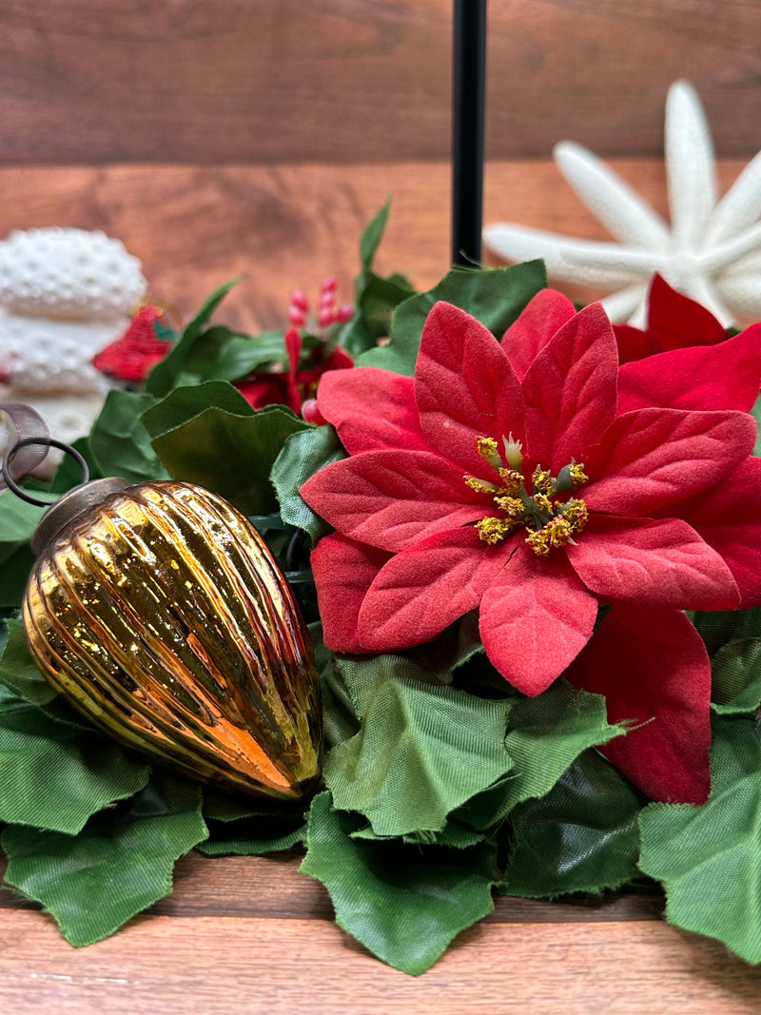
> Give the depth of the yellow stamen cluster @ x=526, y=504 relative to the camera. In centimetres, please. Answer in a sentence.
Looking through the camera, the yellow stamen cluster @ x=526, y=504 is about 26.6 centimetres away.
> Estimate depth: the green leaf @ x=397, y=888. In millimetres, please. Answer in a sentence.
Measured from the camera, the green leaf @ x=397, y=888 is 250 millimetres away.
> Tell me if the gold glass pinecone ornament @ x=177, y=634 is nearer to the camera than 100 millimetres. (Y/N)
N
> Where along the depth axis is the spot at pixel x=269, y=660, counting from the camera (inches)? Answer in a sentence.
Along the camera's viewing axis, the spot at pixel x=269, y=660 is 10.3 inches out.
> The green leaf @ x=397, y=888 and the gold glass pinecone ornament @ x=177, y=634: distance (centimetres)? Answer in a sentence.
The distance separating the green leaf @ x=397, y=888 and the gold glass pinecone ornament @ x=177, y=634 is roughly 6.1 centimetres.
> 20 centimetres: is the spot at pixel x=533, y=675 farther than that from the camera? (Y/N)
Y
